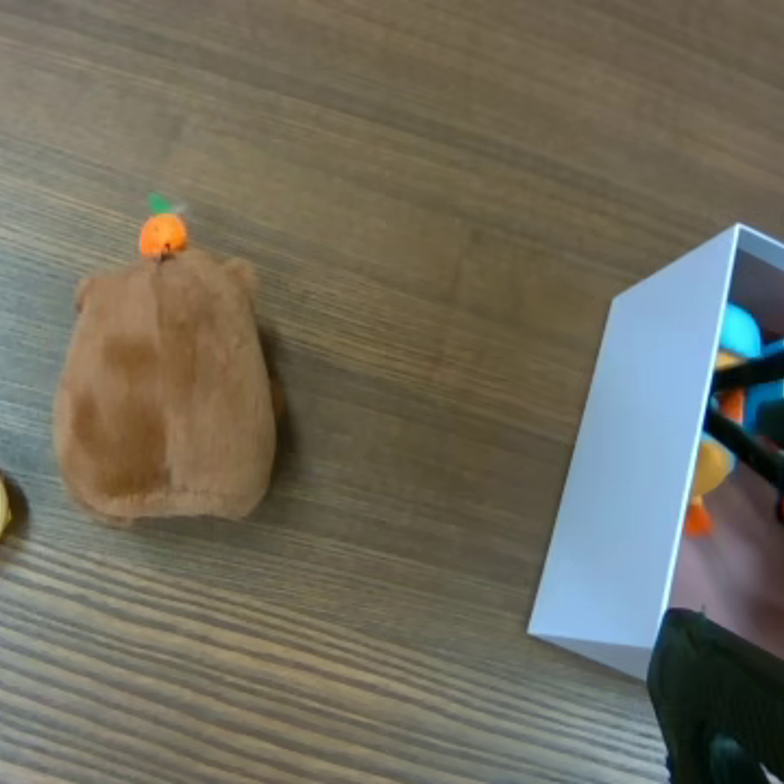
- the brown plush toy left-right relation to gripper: left
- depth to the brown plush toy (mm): 248
